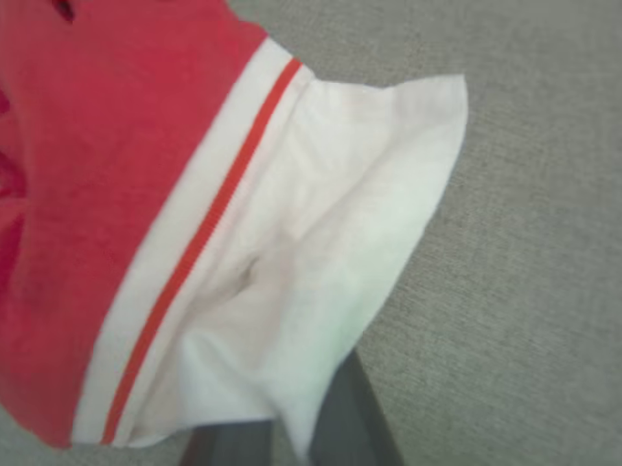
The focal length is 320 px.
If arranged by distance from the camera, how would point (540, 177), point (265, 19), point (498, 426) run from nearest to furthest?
point (498, 426), point (540, 177), point (265, 19)

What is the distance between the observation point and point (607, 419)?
4.51 inches

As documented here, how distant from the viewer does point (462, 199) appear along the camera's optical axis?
13.4 centimetres

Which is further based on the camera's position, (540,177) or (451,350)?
(540,177)

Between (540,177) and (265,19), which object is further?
(265,19)

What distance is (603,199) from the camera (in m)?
0.138

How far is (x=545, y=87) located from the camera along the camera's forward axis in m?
0.154

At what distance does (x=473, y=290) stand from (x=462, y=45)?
11.9 cm

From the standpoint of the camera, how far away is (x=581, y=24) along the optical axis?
0.560 ft

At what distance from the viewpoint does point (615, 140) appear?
0.482 feet

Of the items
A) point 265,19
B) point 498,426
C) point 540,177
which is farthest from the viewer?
point 265,19

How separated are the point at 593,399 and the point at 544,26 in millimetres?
173

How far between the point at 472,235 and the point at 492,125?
0.053m

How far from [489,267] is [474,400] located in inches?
1.88

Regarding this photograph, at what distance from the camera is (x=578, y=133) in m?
0.147

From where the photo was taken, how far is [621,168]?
0.143 m

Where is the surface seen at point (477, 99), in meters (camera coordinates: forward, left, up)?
(0.149, -0.075, 0.060)

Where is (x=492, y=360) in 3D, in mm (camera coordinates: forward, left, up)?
(118, -64, -45)

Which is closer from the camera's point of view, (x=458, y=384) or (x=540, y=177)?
(x=458, y=384)

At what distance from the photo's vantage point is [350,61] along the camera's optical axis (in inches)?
6.01

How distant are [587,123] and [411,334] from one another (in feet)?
0.412

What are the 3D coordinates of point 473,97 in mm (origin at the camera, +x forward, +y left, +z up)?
(149, -73, 61)
